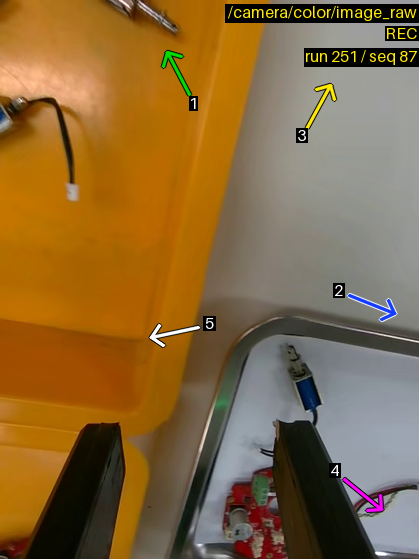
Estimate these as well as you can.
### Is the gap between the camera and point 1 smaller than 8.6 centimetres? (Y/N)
N

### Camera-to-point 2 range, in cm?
24.7

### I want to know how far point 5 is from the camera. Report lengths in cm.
18.8

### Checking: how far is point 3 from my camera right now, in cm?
19.8

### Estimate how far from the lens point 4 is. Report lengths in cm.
30.6

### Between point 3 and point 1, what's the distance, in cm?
9.5

